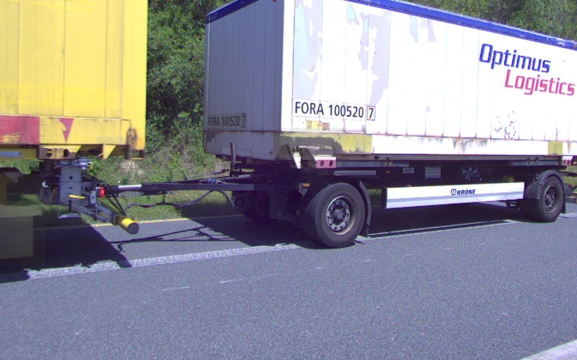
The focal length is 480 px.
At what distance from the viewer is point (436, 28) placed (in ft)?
24.2

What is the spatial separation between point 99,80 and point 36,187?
47.5 inches

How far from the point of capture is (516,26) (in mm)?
8392

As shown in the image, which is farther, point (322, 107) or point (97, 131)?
point (322, 107)

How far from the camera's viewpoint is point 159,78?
5.16 metres

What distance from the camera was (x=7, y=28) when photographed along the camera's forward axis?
436cm

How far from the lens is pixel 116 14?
484 cm

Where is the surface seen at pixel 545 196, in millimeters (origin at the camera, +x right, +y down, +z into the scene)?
(5227, 303, 10004)

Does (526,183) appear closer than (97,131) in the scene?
No

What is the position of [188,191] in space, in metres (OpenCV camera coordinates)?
(-1.25, 0.13, 5.96)

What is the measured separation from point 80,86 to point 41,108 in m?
0.42

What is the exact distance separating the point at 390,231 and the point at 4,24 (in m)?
5.54

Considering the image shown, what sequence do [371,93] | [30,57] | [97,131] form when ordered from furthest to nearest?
[371,93]
[97,131]
[30,57]

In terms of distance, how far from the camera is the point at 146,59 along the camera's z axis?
16.6ft

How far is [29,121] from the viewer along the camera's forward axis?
4534mm

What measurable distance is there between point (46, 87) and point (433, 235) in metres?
5.62

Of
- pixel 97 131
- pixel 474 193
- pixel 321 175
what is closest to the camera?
pixel 97 131

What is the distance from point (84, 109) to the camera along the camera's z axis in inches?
189

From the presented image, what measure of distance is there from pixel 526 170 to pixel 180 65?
7756 mm

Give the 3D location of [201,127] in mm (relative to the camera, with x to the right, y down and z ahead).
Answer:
(-1002, -588, 5503)

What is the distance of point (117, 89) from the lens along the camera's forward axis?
495 centimetres

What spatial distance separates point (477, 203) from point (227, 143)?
7452 millimetres

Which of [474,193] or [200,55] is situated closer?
[200,55]
